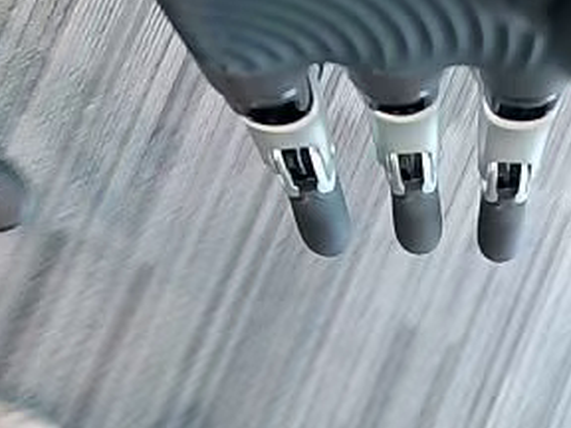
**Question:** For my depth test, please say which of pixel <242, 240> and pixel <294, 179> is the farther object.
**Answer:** pixel <242, 240>

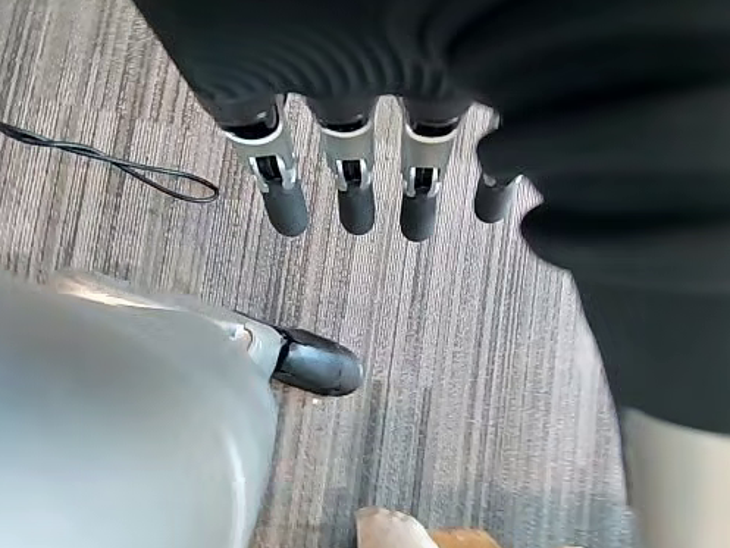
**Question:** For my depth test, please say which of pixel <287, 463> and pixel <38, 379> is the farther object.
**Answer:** pixel <287, 463>

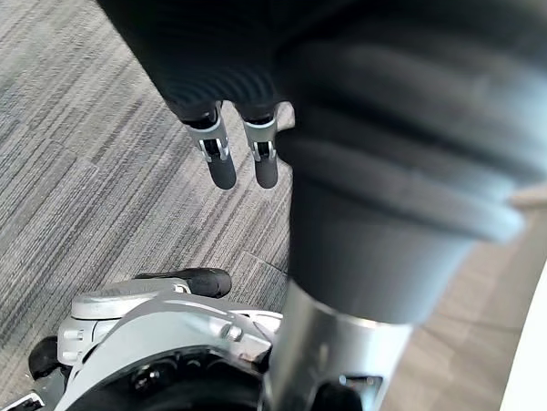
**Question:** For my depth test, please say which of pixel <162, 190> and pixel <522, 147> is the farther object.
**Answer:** pixel <162, 190>

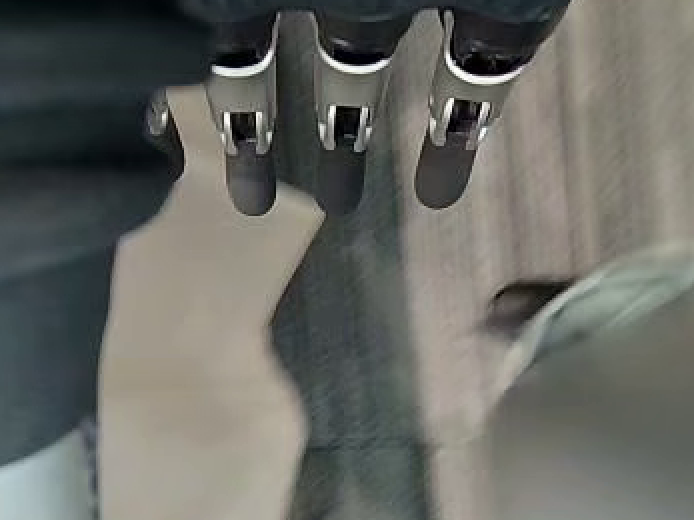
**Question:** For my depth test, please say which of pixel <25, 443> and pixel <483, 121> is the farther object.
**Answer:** pixel <483, 121>

